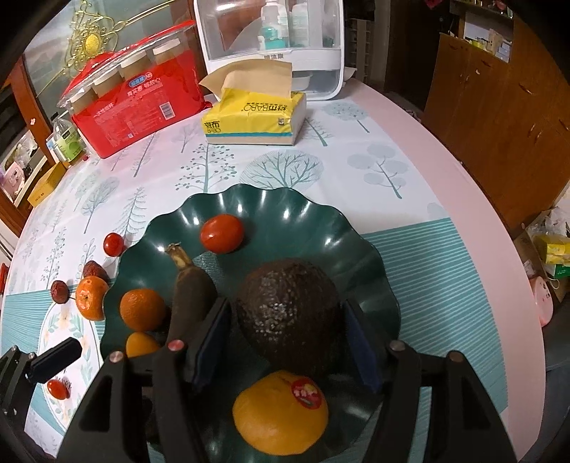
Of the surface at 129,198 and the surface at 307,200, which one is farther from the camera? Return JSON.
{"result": "surface at 129,198"}
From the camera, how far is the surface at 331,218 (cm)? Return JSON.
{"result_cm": 17.3}
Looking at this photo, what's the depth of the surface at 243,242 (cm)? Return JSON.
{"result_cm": 18.8}
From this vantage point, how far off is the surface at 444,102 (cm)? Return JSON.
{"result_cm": 111.8}
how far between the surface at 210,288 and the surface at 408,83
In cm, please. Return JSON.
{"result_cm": 289.1}
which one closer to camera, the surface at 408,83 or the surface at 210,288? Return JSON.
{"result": "surface at 210,288"}
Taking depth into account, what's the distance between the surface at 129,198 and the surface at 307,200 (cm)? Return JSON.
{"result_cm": 25.8}
